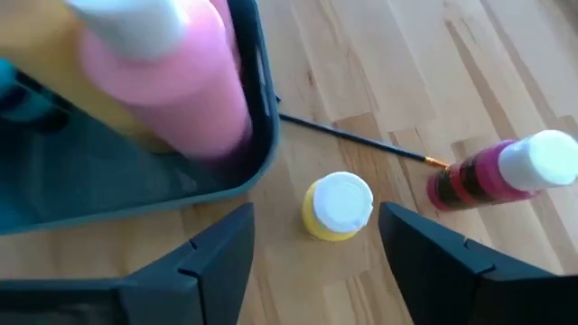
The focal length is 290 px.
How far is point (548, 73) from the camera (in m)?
0.259
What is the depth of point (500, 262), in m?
0.063
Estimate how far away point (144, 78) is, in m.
0.094
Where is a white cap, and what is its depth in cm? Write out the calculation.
Location: (341, 195)
Edge pixels: (343, 171), (343, 232)
Size in the image = 232 - 171 = 61 px
True size ~ 2.6 cm
Depth = focal length * true size / size in the image = 290 * 2.6 / 61 = 12.4 cm
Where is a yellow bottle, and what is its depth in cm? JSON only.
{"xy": [39, 23], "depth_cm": 10.0}
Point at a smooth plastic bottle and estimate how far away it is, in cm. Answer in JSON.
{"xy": [157, 55], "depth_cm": 9.0}
